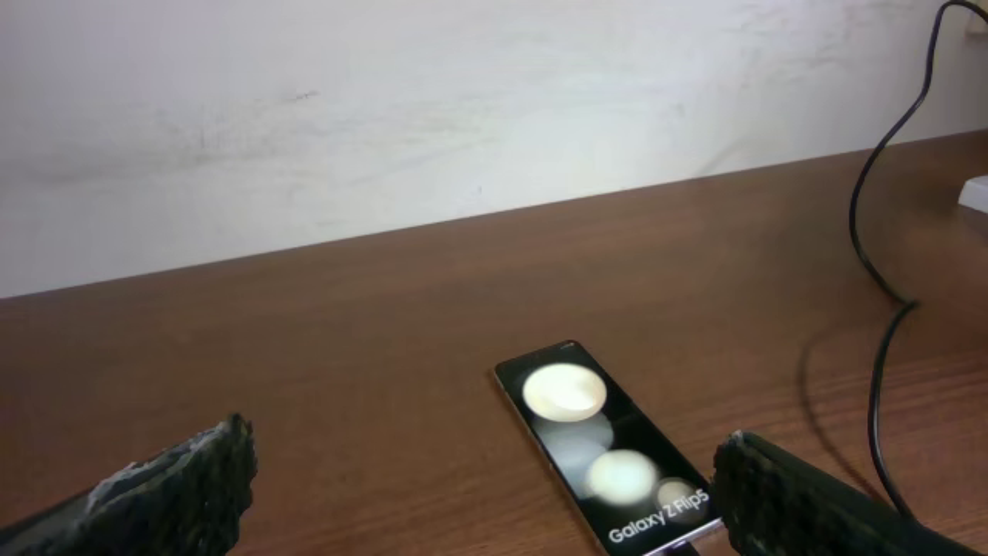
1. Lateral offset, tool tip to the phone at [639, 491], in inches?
right: 3.1
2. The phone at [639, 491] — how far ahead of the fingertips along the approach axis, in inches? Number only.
4.8
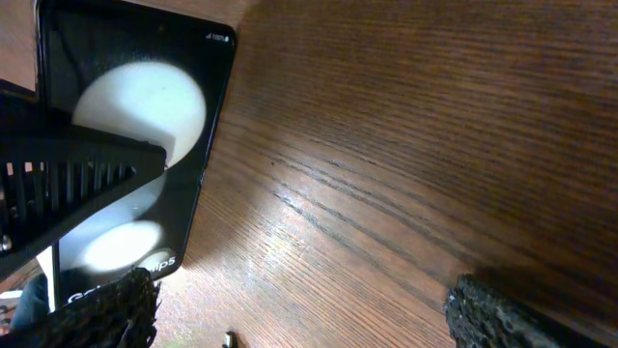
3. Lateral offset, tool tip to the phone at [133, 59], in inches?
left: 2.6
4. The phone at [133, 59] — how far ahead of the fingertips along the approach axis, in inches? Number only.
2.1
